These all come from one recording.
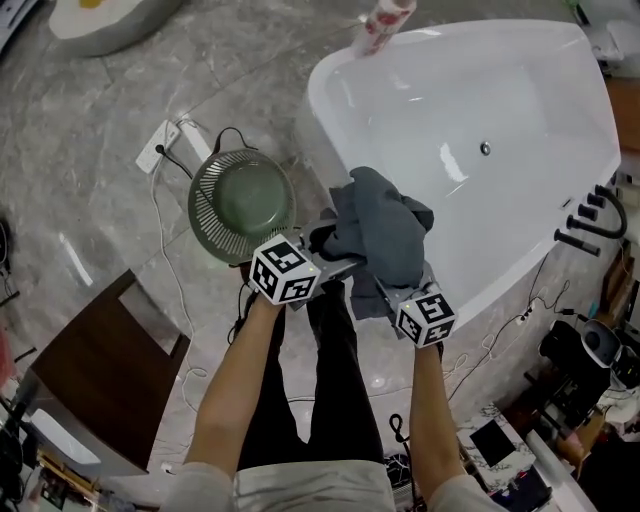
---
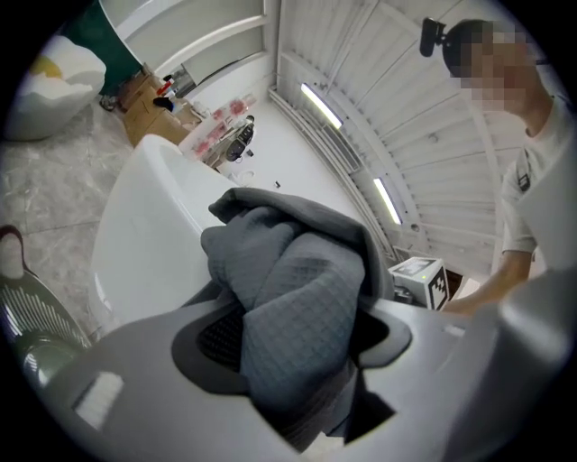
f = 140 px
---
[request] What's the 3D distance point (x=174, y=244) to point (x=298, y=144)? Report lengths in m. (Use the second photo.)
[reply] 3.91 metres
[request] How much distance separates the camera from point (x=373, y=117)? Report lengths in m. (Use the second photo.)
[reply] 1.73 metres
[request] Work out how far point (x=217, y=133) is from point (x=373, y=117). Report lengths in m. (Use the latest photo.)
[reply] 2.73 metres
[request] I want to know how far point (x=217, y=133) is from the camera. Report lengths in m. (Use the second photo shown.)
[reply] 0.25 metres
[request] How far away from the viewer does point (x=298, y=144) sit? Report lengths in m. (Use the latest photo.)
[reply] 3.29 metres
